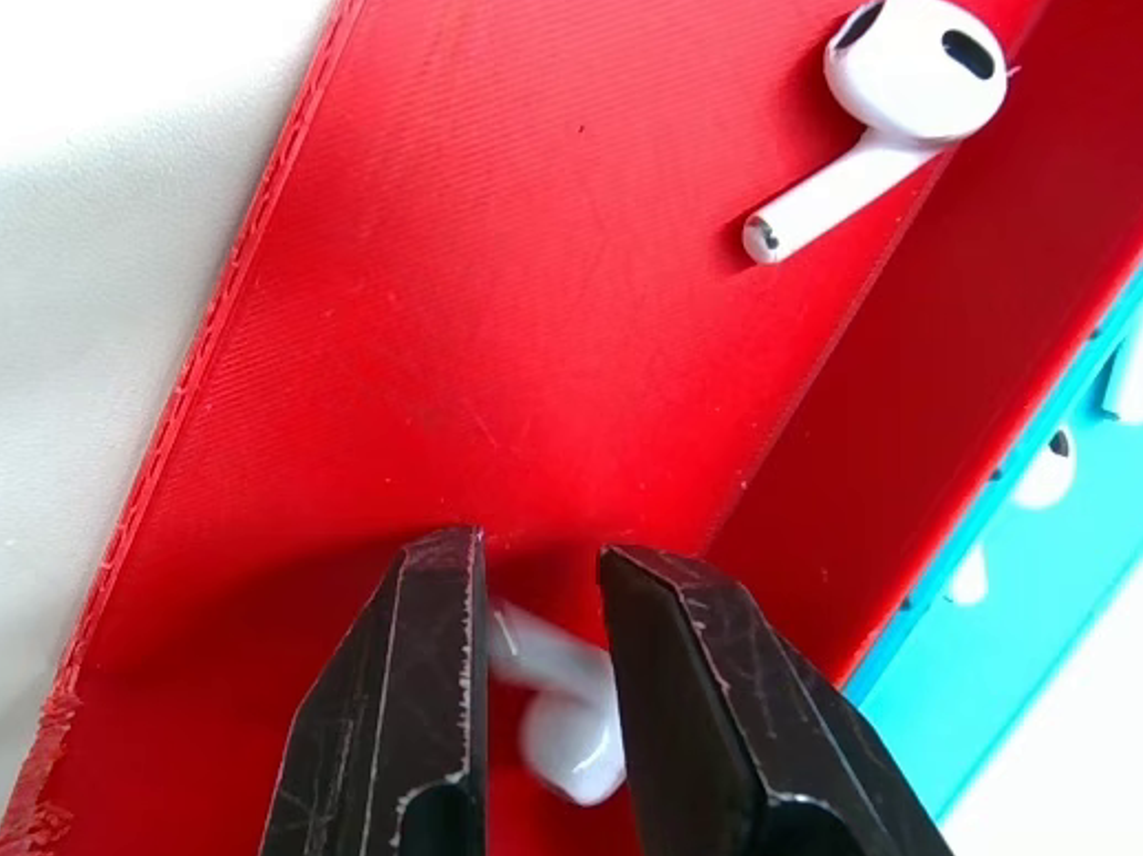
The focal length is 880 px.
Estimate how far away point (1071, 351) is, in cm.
9.1
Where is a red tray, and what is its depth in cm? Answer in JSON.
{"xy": [449, 316], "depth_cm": 9.7}
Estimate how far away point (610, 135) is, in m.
0.093
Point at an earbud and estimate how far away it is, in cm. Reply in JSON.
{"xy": [561, 731], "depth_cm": 10.5}
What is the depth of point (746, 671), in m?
0.071
